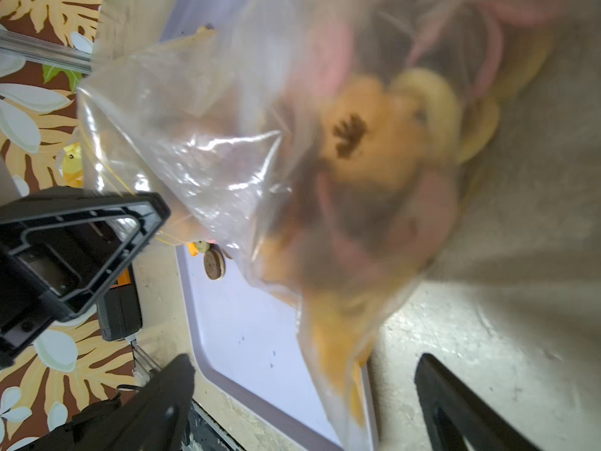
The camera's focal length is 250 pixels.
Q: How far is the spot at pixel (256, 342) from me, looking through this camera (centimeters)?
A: Around 24.3 centimeters
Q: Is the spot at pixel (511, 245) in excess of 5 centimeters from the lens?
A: Yep
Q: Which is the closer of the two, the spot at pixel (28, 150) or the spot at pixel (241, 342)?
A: The spot at pixel (241, 342)
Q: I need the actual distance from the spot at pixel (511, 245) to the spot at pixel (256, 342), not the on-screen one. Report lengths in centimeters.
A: Around 21.3 centimeters
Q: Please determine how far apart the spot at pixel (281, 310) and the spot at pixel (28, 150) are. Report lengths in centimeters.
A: Around 79.4 centimeters
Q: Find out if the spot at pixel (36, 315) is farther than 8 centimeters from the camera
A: Yep
